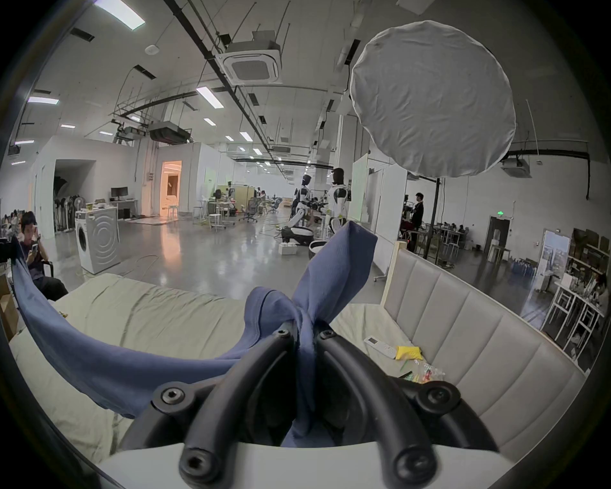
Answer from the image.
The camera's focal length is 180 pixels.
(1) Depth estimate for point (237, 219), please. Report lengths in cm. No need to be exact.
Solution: Looks like 626 centimetres.
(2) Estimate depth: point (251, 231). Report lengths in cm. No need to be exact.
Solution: About 512 centimetres.
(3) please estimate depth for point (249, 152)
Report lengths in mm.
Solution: 7052 millimetres.
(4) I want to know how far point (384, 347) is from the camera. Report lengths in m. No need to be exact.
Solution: About 0.63 metres from the camera.
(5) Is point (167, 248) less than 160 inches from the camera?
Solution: yes
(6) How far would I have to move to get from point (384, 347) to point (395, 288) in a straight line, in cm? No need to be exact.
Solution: About 34 centimetres.
